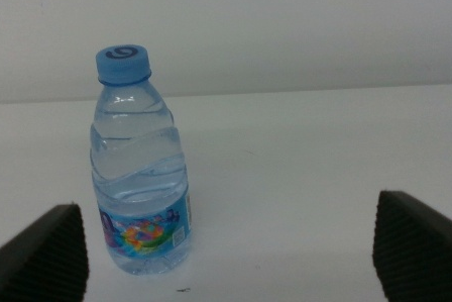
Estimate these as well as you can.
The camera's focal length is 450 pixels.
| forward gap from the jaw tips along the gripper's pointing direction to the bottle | 160 millimeters |
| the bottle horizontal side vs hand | left |
